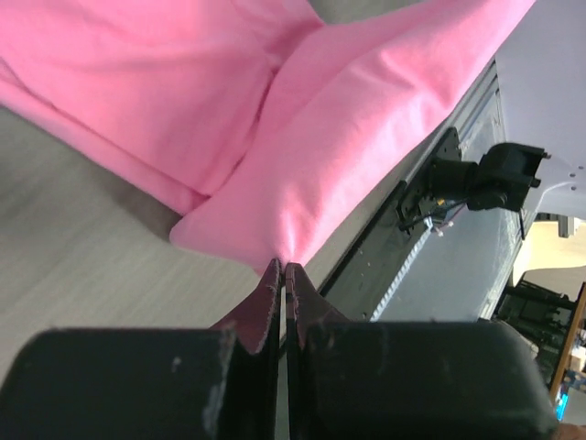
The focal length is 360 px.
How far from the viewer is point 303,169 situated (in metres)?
0.167

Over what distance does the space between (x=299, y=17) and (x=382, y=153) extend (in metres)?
0.239

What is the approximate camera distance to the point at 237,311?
9.2cm

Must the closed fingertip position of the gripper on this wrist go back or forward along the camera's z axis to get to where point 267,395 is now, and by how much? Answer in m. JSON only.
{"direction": "back", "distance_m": 0.092}

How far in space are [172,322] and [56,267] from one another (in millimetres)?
103

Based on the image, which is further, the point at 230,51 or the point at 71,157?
the point at 230,51

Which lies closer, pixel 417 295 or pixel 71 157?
pixel 71 157

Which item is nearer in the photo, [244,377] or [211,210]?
[244,377]

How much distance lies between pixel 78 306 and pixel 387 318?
17.10 inches

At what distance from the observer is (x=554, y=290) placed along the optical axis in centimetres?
301.8

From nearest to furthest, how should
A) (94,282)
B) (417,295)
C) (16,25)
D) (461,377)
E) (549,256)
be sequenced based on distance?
1. (461,377)
2. (16,25)
3. (94,282)
4. (417,295)
5. (549,256)

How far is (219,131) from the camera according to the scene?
309 mm

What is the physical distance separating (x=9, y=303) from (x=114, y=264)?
65 millimetres

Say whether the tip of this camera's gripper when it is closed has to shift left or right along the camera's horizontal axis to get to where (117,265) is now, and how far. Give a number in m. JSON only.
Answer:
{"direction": "left", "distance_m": 0.128}

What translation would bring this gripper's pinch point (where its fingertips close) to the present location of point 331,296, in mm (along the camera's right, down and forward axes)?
(51, 75, 301)

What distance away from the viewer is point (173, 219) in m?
0.293

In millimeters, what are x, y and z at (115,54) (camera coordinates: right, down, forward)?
(-123, -115, 245)

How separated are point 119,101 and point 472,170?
465 millimetres

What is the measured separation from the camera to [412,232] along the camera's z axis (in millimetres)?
564

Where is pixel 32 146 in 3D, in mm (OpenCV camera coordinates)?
(-163, -47, 221)

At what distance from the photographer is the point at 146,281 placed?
11.21 inches

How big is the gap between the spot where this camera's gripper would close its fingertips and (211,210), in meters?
0.080

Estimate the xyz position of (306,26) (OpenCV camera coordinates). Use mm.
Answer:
(12, -193, 352)

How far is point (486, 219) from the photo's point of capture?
793mm

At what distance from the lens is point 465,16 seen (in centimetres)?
19.4

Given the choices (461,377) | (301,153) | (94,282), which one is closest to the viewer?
(461,377)

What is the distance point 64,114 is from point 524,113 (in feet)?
2.657
